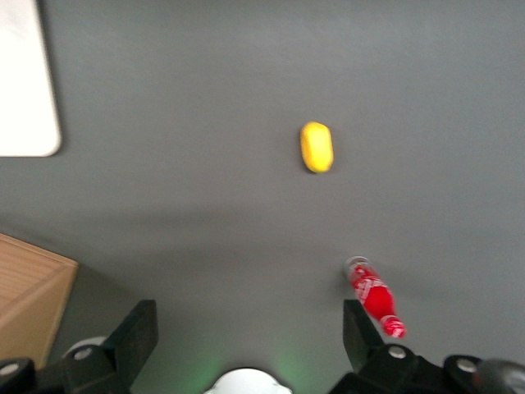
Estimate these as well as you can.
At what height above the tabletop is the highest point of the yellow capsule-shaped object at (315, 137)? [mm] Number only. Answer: 43
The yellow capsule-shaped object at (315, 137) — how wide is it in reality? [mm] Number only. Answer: 47
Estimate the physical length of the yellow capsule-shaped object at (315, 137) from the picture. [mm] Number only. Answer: 83
